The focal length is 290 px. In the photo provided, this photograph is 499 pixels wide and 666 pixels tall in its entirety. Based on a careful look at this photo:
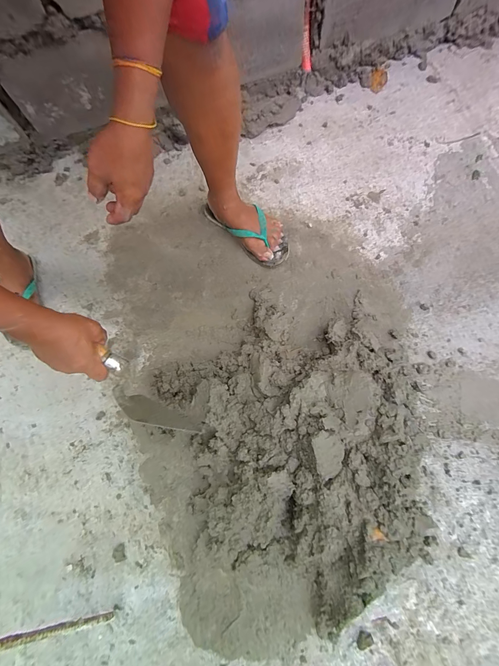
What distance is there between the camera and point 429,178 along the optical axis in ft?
2.509

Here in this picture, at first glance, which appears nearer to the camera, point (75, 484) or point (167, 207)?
point (75, 484)

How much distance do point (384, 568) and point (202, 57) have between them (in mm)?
777

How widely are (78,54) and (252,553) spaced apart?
1.184m

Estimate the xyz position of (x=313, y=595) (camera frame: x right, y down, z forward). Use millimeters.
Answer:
(114, 464, 517)

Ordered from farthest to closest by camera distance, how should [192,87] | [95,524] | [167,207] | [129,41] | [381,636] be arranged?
[167,207], [95,524], [381,636], [192,87], [129,41]

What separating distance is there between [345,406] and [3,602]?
75.8cm

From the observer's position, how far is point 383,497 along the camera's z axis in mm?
471

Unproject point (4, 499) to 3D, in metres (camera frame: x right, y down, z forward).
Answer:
(-0.521, 0.354, 0.621)

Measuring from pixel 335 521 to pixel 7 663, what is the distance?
668mm

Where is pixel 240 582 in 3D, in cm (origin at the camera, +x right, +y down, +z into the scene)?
(-1.7, 44.6, 52.4)

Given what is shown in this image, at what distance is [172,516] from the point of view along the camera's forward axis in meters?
0.579

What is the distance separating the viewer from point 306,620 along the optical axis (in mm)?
511

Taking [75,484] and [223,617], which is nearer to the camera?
[223,617]

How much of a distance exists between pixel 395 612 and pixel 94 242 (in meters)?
1.034

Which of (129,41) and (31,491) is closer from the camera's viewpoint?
(129,41)

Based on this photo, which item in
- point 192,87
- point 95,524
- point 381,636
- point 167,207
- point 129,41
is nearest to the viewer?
point 129,41

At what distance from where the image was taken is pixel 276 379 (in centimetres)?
54.3

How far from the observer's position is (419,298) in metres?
0.663

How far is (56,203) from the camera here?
2.790 feet

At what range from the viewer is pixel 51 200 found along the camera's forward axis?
2.803ft

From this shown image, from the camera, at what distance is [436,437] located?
0.575 metres

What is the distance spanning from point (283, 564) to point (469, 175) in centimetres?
100.2
